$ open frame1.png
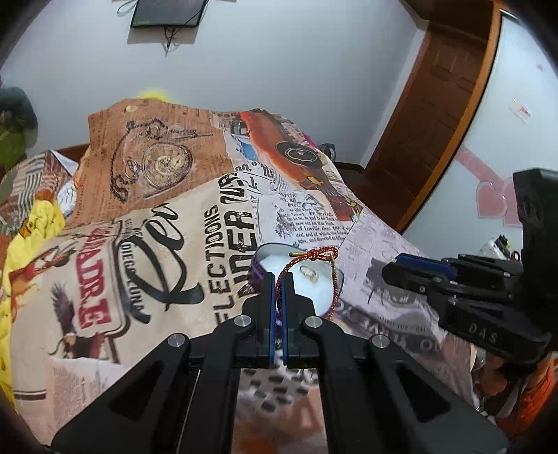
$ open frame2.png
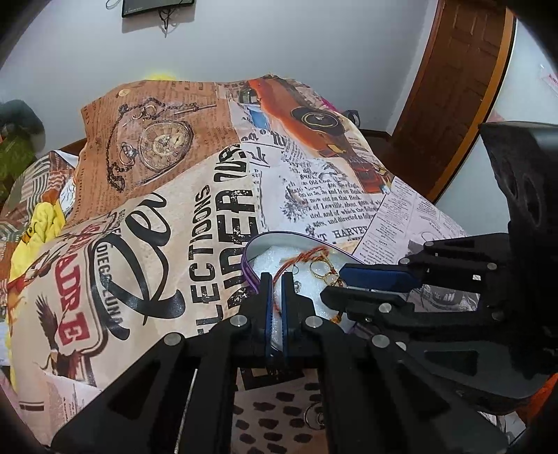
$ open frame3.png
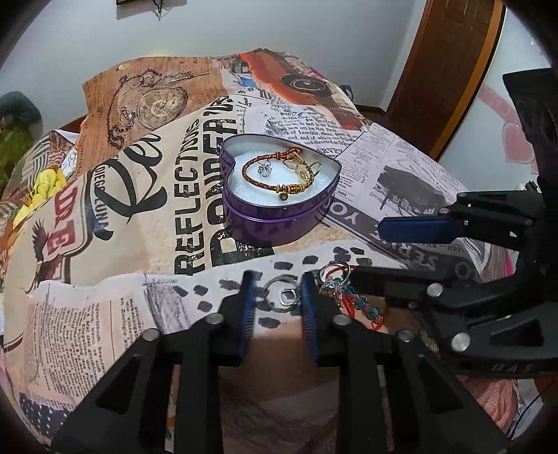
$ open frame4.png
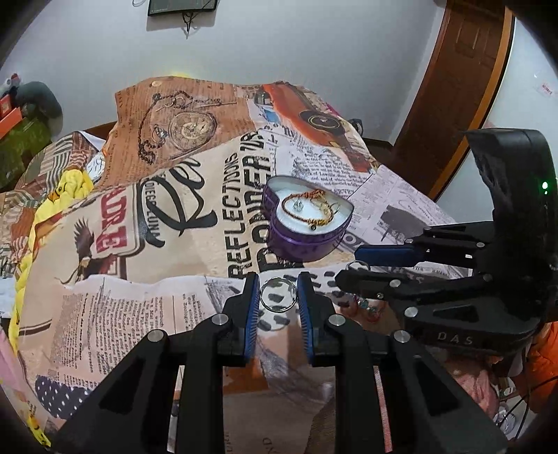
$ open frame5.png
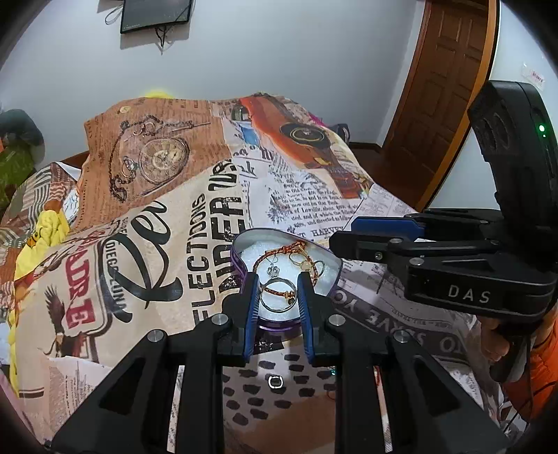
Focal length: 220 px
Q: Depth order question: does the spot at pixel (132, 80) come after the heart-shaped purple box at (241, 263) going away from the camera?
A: yes
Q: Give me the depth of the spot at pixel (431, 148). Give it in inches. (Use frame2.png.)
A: about 57.7 inches
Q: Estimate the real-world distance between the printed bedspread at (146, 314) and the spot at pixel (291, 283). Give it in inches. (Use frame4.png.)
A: about 4.8 inches
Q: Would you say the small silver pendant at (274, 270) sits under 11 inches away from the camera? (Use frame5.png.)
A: yes
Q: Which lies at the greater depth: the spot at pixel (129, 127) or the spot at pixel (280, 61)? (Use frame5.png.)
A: the spot at pixel (280, 61)
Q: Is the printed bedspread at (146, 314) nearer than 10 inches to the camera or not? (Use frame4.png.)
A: yes
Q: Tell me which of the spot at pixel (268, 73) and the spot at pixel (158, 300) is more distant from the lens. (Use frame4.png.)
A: the spot at pixel (268, 73)
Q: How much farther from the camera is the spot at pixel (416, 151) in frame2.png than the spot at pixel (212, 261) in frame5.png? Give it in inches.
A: 56.1 inches
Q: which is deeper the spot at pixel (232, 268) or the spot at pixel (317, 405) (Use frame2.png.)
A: the spot at pixel (232, 268)
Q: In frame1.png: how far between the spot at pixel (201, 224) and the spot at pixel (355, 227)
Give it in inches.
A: about 10.1 inches
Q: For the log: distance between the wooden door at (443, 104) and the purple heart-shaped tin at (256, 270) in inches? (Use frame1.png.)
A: about 82.6 inches
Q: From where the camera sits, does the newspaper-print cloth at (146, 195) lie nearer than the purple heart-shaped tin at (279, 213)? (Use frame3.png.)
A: no
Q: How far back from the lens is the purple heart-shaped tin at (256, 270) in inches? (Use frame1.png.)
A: about 8.1 inches
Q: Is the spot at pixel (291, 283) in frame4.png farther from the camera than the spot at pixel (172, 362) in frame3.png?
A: yes
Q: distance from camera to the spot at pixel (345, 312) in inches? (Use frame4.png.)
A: about 6.2 inches
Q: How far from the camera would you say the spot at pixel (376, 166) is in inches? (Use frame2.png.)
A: about 13.6 inches
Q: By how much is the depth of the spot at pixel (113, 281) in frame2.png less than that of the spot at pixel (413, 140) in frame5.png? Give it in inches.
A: 57.4 inches
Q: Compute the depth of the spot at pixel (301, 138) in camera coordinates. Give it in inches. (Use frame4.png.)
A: about 18.6 inches
